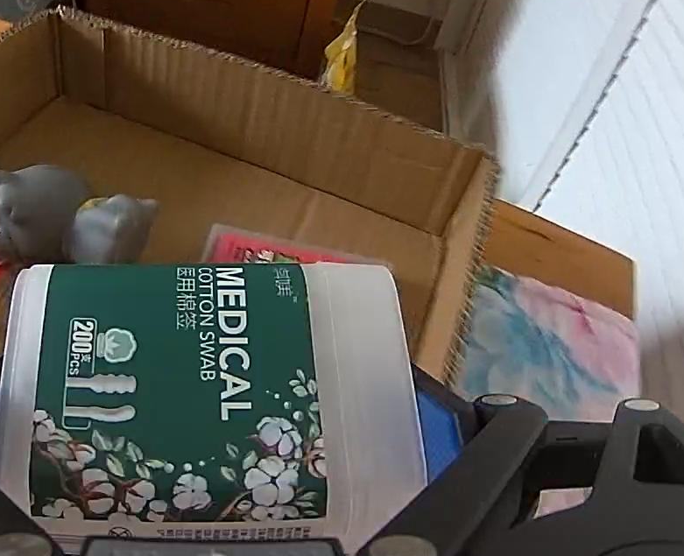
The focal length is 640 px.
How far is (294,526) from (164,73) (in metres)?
0.286

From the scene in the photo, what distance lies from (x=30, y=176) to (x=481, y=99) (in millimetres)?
1137

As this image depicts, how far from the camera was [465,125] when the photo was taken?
4.346 feet

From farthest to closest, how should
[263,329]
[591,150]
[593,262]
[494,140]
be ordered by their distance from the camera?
1. [494,140]
2. [591,150]
3. [593,262]
4. [263,329]

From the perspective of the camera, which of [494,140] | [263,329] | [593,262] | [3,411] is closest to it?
[3,411]

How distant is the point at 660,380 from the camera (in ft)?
1.569

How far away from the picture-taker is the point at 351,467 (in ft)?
0.333

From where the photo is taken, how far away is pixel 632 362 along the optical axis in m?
0.350

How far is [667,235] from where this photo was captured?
0.511 meters

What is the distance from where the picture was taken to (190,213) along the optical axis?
1.064 feet

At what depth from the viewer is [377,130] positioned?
0.318 metres

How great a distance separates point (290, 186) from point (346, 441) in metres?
0.261

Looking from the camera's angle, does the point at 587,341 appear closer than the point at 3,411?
No

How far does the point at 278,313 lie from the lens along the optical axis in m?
0.116

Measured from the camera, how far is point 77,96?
34.8 centimetres

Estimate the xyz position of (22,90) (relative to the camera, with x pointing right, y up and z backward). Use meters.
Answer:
(-0.172, 0.101, -0.314)

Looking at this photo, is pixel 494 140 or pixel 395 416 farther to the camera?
pixel 494 140

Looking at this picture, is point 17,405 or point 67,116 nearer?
point 17,405

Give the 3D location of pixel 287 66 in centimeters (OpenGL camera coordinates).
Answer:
(-9.6, 40.0, -119.4)

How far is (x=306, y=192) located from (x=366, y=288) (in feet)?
0.767

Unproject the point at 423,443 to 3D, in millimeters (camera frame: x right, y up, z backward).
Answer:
(14, -27, -107)

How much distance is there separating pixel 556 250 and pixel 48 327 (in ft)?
1.113

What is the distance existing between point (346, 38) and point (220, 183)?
70.2 centimetres
